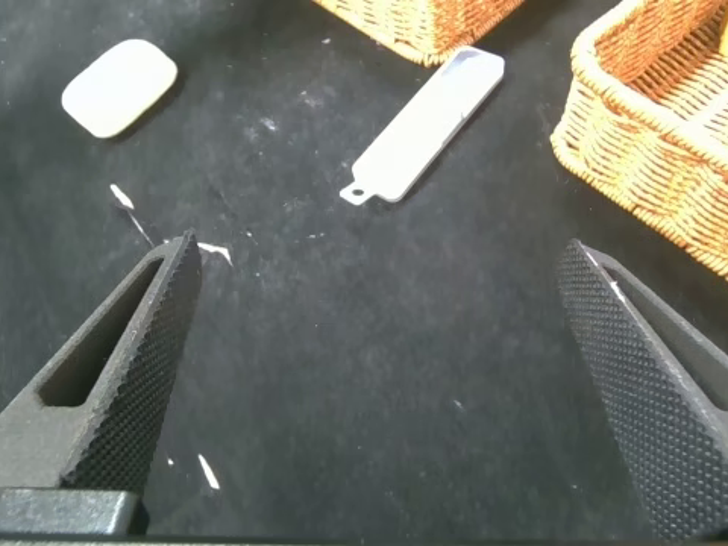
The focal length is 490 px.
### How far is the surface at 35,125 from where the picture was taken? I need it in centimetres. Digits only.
40.4

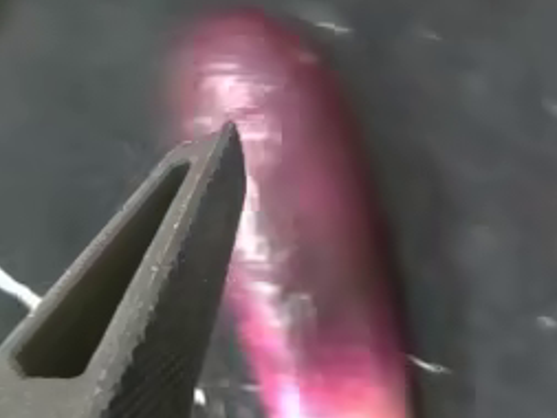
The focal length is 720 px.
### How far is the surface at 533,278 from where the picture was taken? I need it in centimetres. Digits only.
18.2

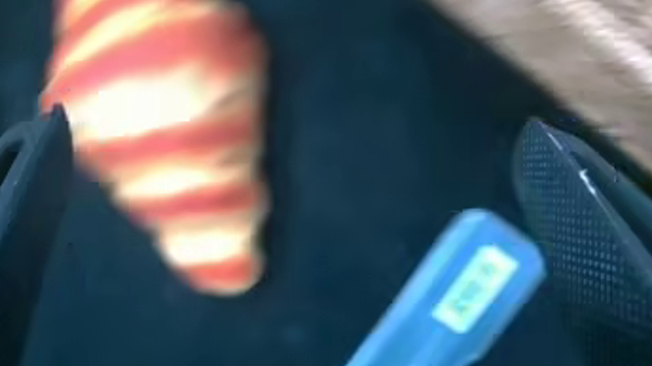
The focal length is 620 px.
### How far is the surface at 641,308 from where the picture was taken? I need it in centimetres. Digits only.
9.2

